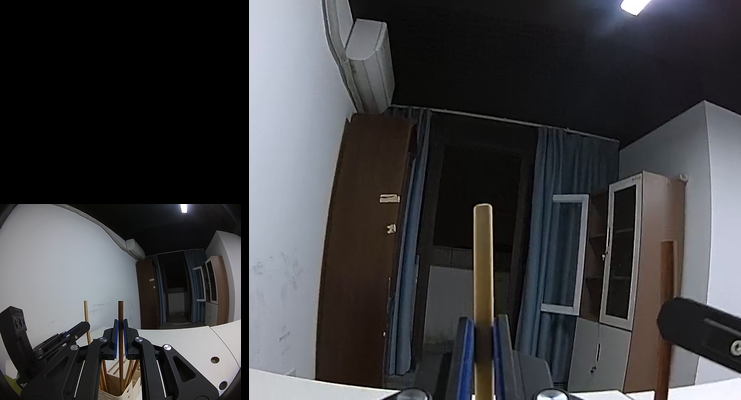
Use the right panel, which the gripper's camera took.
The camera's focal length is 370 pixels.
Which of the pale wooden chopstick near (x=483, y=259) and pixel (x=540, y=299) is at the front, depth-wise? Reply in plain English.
Between the pale wooden chopstick near (x=483, y=259) and pixel (x=540, y=299), the one that comes first in depth is the pale wooden chopstick near (x=483, y=259).
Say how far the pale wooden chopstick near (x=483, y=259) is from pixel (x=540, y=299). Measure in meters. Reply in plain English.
The vector from the pale wooden chopstick near (x=483, y=259) to pixel (x=540, y=299) has a length of 2.88m.
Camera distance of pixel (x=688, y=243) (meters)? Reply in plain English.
The distance between the lens and pixel (x=688, y=243) is 2.09m.
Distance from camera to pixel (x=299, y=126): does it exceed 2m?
nope
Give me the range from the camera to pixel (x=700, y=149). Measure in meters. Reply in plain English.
The picture puts pixel (x=700, y=149) at a depth of 2.09m.
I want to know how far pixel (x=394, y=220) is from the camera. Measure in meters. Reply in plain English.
Pixel (x=394, y=220) is at a depth of 2.03m.
